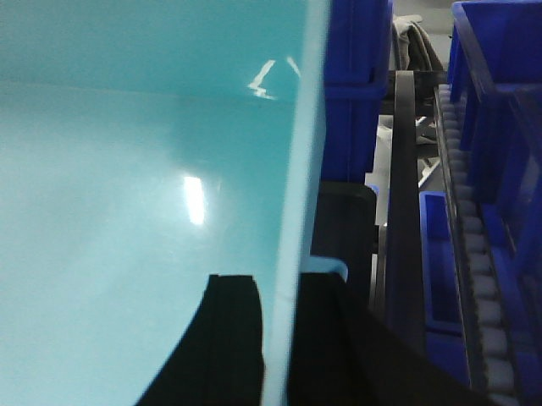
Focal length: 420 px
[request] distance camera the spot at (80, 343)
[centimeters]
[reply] Approximately 20.1 cm.
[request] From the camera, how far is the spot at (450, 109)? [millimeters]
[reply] About 830 mm.
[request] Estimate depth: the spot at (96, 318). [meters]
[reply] Maybe 0.206 m.
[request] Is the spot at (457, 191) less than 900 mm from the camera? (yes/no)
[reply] Yes
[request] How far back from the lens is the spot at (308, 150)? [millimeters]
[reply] Estimated at 108 mm.
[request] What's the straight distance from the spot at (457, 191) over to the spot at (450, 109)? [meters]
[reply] Estimated: 0.240 m.
